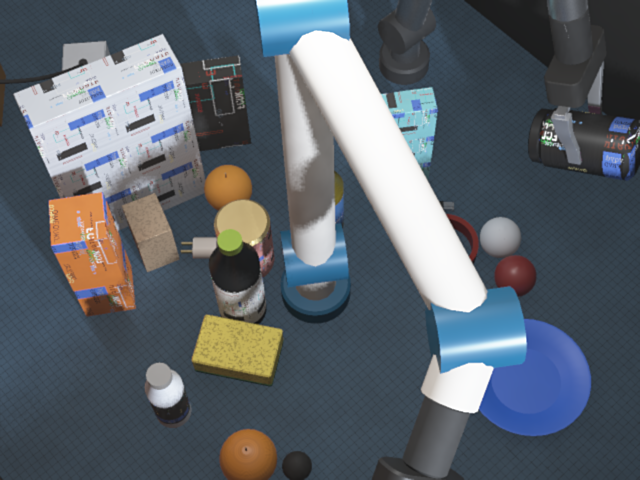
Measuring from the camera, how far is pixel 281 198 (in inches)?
61.36

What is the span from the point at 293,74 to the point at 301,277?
0.400 m

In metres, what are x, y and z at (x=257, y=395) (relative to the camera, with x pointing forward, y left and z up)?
(1.415, 0.082, -0.205)

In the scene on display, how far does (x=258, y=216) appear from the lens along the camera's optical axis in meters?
1.418

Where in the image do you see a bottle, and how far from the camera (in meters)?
[167, 396], 1.310 meters

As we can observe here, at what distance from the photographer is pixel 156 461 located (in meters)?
1.375

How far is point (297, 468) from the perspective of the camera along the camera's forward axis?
133.1 centimetres

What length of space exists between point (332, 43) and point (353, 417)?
1.972 feet

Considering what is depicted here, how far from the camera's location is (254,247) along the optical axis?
1408mm

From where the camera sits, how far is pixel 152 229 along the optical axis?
1438mm

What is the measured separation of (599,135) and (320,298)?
41.9 cm

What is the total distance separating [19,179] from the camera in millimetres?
1583

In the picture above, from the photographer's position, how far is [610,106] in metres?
1.599

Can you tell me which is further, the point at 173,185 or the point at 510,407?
the point at 173,185

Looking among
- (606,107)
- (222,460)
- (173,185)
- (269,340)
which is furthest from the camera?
(606,107)

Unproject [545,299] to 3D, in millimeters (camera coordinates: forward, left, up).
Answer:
(1474, -309, -82)

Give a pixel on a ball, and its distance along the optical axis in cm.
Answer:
(500, 237), 146.0 cm

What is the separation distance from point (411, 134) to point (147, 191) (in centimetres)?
37.3

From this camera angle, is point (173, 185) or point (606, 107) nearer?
point (173, 185)
